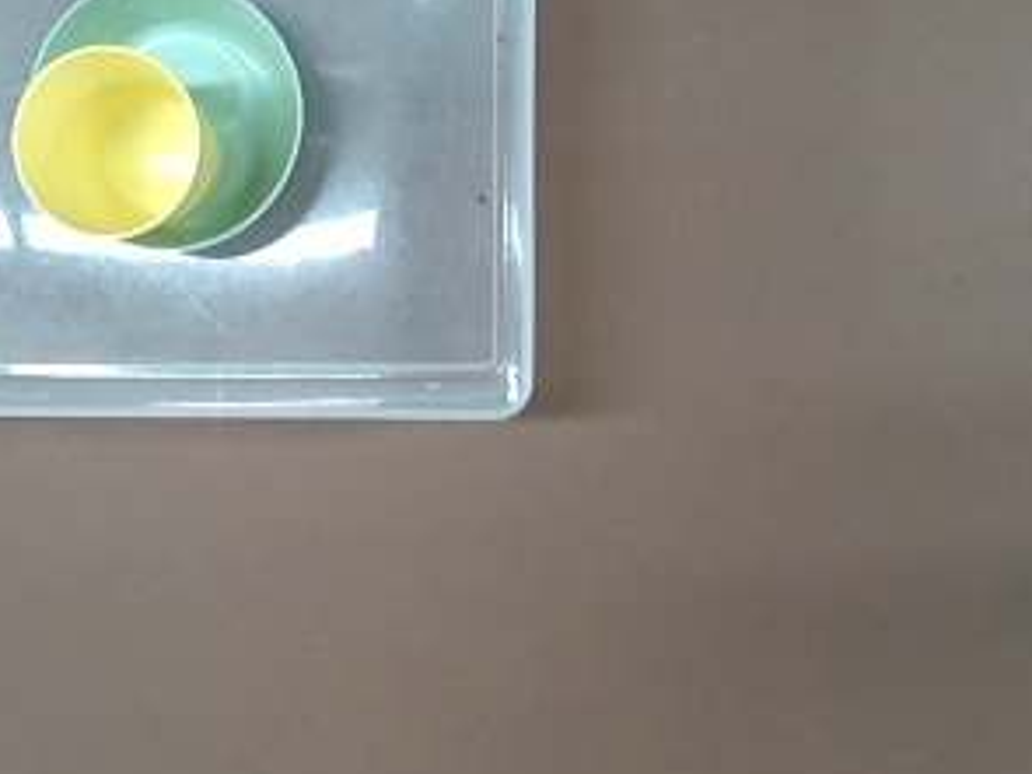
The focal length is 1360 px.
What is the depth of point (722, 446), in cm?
64.2
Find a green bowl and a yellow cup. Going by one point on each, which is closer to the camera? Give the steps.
Green bowl: pixel (190, 22), depth ~ 61.9 cm
Yellow cup: pixel (113, 138), depth ~ 55.9 cm
Depths: 55.9 < 61.9
Answer: yellow cup
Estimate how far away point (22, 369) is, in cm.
64.2
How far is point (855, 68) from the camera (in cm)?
62.2
